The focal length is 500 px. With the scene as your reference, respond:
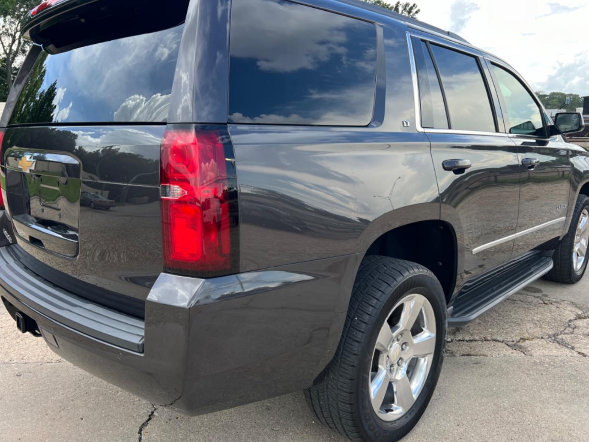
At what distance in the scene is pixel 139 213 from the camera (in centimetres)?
172

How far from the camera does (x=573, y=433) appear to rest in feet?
7.85

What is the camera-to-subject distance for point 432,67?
273cm

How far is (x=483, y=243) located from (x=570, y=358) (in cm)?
101

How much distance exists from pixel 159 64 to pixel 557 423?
8.01ft

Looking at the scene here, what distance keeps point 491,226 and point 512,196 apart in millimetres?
315

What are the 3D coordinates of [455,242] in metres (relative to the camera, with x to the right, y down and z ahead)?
(0.85, 0.11, 2.65)

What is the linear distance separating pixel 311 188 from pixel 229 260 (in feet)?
1.34

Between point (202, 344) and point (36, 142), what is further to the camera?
point (36, 142)

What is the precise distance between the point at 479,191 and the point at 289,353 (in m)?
1.52

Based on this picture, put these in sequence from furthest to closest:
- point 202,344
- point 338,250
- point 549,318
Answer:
point 549,318 > point 338,250 > point 202,344

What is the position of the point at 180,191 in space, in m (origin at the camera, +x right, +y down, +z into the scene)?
(-0.36, -0.09, 1.61)

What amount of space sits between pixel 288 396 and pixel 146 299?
1.35 m

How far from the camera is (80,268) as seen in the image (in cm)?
199

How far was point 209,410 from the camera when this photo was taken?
5.73ft

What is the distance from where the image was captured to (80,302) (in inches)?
78.1

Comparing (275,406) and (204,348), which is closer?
(204,348)

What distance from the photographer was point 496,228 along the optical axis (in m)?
3.00

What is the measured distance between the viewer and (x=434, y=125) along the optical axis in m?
2.60

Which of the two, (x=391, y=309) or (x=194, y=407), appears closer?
(x=194, y=407)

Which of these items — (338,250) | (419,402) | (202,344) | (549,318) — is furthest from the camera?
(549,318)

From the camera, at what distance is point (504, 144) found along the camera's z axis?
309 centimetres

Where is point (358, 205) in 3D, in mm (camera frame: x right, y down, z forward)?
(251, -60, 1969)
